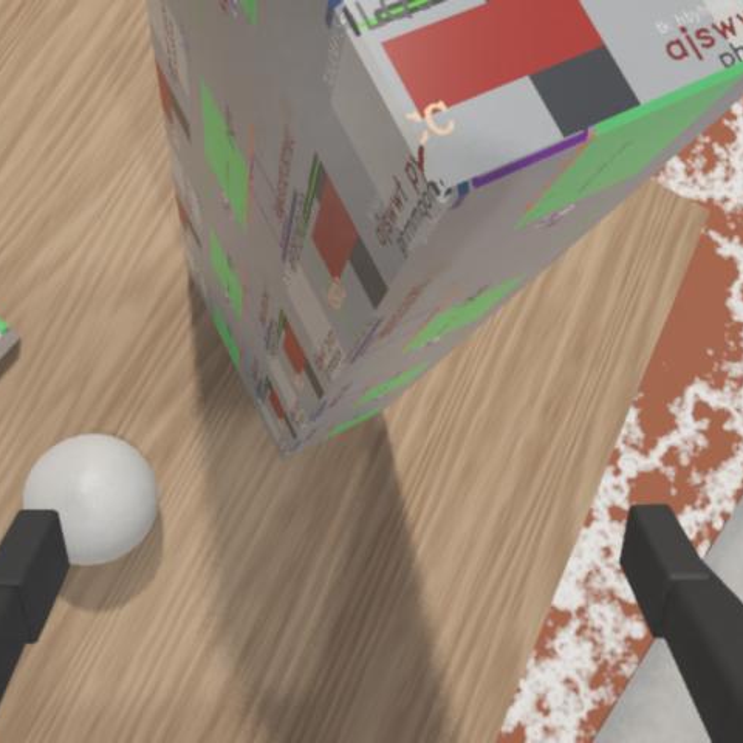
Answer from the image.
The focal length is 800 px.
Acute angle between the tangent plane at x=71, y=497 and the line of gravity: 82°
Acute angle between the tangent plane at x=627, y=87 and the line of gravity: 90°
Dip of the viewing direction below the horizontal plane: 74°
